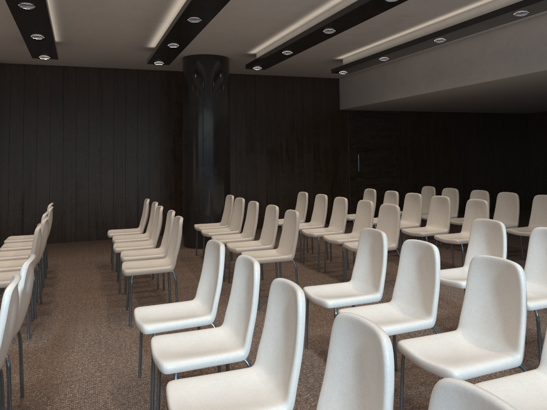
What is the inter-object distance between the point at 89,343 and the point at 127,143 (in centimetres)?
576

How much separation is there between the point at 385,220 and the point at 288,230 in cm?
122

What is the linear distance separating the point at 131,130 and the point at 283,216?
3535 millimetres

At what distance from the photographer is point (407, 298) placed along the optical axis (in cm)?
344

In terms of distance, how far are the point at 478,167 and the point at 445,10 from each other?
7.47 metres

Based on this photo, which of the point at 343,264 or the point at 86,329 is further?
the point at 343,264

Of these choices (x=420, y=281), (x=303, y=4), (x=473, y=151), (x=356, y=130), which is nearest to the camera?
(x=420, y=281)

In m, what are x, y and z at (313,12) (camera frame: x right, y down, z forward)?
(0.47, -2.26, 5.72)

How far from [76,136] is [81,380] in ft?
21.2

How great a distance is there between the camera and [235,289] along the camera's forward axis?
3.06 m

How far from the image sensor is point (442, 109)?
37.1ft

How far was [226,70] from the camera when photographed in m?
8.32

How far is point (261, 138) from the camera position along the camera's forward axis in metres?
10.4

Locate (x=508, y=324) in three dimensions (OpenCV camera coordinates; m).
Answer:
(1.20, 0.60, 2.71)

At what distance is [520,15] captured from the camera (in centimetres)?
510

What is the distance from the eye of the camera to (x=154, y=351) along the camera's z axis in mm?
2790

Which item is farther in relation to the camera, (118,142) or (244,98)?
(244,98)

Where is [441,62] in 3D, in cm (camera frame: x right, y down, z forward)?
(265, -224, 775)

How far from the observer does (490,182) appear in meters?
12.6

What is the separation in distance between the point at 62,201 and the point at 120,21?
4235 millimetres

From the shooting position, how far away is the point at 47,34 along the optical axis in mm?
5707

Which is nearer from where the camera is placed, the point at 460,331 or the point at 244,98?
the point at 460,331

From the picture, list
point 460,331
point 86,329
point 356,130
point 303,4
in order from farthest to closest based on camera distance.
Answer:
point 356,130, point 303,4, point 86,329, point 460,331
